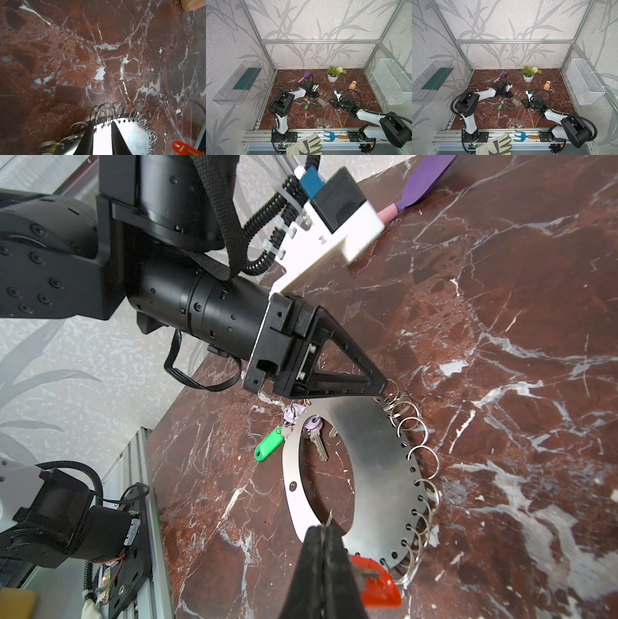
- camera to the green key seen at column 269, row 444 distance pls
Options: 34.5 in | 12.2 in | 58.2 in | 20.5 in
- 12.2 in
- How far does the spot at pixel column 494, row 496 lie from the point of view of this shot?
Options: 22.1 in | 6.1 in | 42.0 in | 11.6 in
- 6.1 in
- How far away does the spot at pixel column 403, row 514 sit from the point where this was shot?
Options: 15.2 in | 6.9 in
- 6.9 in
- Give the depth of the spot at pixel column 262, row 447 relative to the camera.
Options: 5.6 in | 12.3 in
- 12.3 in
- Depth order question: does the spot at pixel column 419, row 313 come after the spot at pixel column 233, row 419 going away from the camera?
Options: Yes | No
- No
